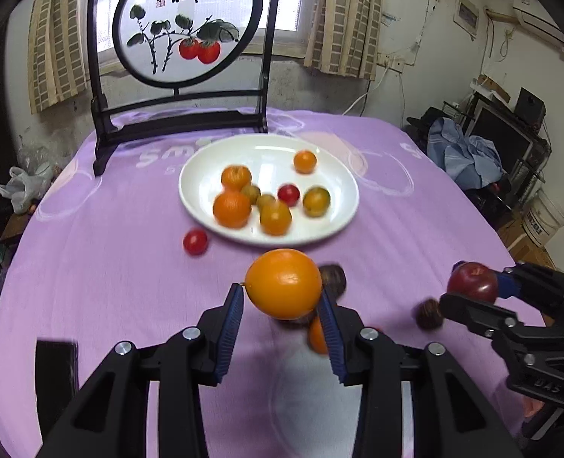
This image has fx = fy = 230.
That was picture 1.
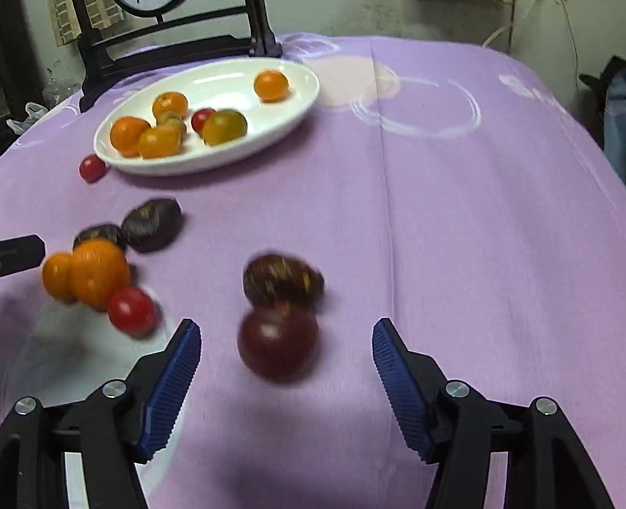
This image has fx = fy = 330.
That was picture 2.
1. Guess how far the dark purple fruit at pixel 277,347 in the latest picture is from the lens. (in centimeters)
13.6cm.
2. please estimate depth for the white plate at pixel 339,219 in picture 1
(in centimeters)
29.5cm.
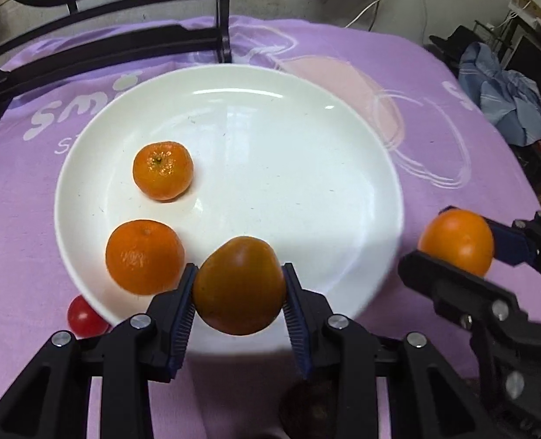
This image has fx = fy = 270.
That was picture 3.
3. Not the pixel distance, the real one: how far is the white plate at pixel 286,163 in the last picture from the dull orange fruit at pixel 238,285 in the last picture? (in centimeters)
14.6cm.
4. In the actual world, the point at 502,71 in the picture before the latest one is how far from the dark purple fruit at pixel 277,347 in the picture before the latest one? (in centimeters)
50.1cm.
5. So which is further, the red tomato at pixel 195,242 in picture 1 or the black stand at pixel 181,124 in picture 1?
The black stand.
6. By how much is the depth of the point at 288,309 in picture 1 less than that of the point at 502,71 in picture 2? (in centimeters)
27.9cm.
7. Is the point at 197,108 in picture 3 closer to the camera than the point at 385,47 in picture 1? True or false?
True.
